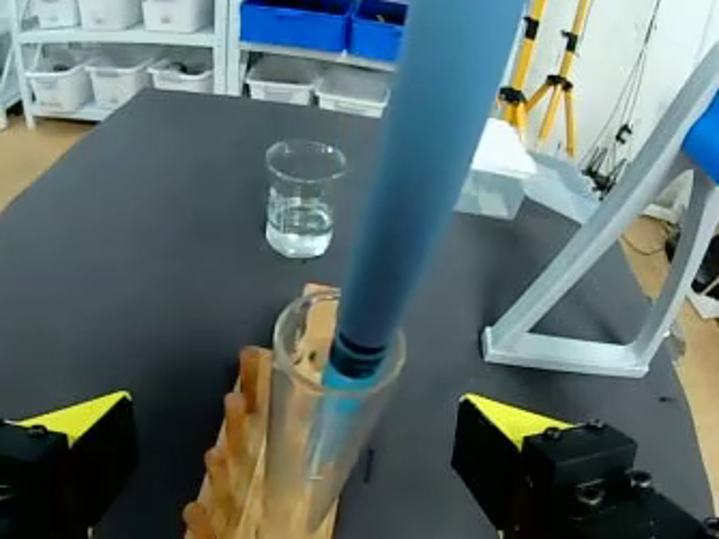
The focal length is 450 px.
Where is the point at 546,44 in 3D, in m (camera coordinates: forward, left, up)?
(1.909, -0.959, 1.081)

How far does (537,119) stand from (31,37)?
2.599 m

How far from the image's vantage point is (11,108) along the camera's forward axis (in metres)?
2.017

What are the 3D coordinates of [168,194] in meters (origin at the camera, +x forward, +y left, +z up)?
(0.425, 0.192, 0.075)

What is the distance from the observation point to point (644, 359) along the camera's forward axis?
0.335m

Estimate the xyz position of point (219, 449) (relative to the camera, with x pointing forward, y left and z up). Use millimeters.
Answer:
(235, 76, -104)

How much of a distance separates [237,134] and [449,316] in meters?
0.354

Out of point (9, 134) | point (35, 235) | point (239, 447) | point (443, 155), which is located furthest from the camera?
point (9, 134)

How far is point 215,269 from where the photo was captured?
1.184 ft

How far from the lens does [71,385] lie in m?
0.254

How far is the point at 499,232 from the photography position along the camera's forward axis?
46.7cm

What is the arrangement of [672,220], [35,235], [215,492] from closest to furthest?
[215,492]
[35,235]
[672,220]

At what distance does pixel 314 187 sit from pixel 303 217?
0.108 feet

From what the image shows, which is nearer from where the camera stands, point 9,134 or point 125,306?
point 125,306

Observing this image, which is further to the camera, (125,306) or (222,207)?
(222,207)

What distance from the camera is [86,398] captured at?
25.1 centimetres

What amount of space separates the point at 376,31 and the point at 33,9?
6.578ft

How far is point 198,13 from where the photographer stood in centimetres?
155.6

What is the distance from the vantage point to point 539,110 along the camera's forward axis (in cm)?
208.4

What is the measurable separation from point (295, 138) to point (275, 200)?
0.732 ft

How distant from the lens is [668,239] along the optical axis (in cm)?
142.5

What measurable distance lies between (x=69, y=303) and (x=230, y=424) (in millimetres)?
172
